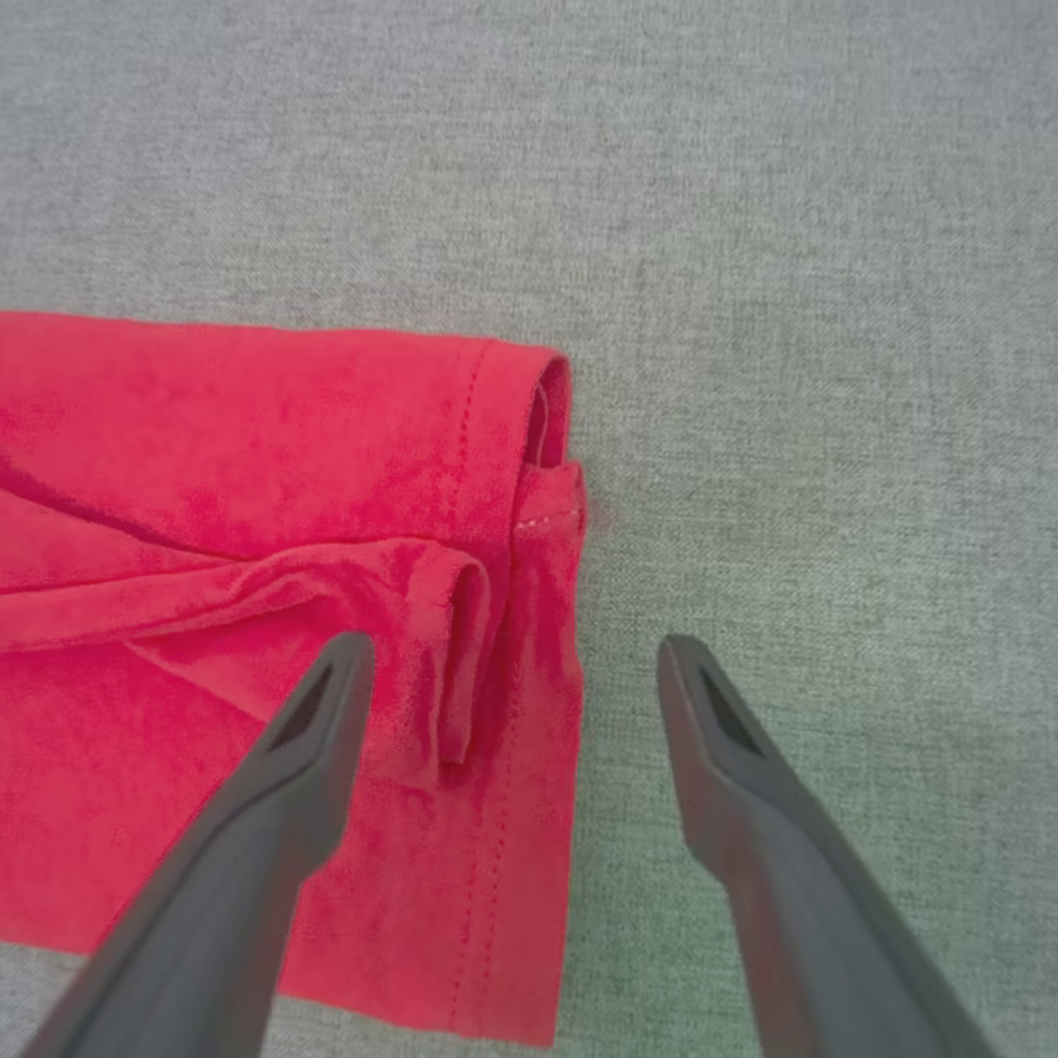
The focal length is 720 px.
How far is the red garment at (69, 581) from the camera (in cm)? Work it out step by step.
True size ≈ 12.9 cm
Opposite edges: (50, 945), (84, 319)
Size in pixels = √((84 - 50)² + (945 - 319)²) = 627 px
Depth = focal length · true size / size in pixels = 720 · 12.9 / 627 = 14.8 cm
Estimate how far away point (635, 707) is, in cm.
13.9
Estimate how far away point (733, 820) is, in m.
0.080
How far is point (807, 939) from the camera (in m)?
0.064
